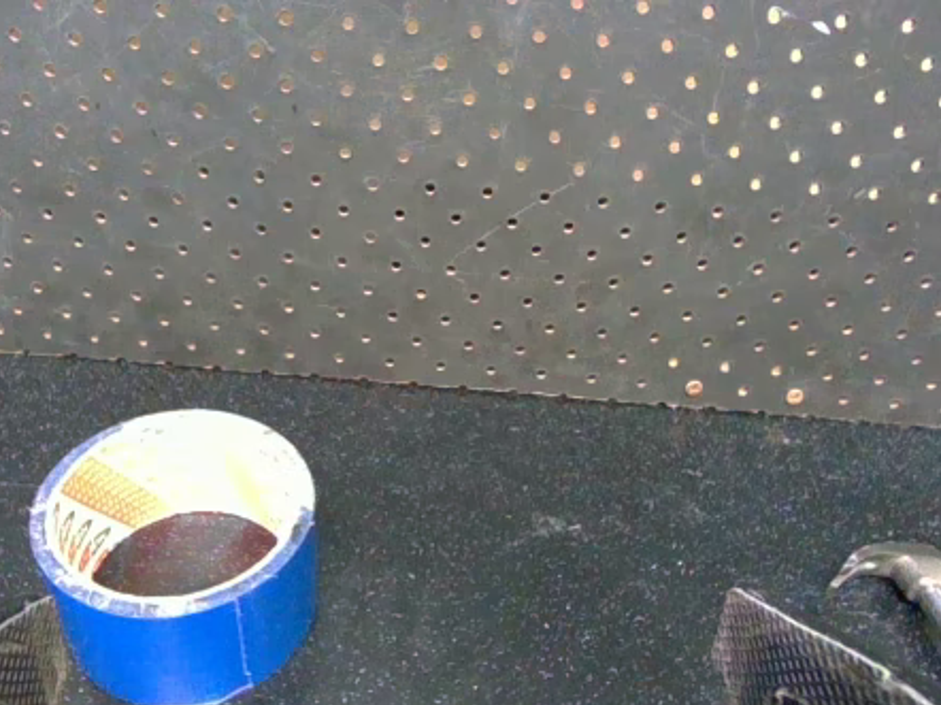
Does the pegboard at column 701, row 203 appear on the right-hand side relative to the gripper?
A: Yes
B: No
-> A
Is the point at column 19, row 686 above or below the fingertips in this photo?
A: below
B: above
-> A
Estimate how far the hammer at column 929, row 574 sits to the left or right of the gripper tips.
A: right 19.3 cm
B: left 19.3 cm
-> A
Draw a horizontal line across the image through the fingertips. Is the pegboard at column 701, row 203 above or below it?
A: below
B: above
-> B
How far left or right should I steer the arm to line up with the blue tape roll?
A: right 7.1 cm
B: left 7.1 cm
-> B
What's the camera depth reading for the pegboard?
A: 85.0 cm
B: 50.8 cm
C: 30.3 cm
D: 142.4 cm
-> C
